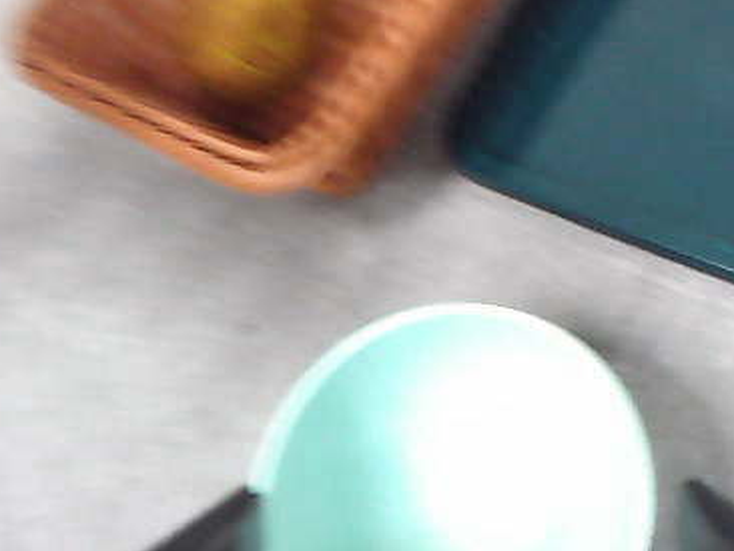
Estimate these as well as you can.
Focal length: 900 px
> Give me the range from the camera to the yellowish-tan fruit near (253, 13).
Roughly 37.8 cm from the viewpoint.
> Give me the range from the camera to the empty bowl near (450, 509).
Roughly 31.0 cm from the viewpoint.
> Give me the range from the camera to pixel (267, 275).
Roughly 38.5 cm from the viewpoint.
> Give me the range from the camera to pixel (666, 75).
Roughly 34.6 cm from the viewpoint.
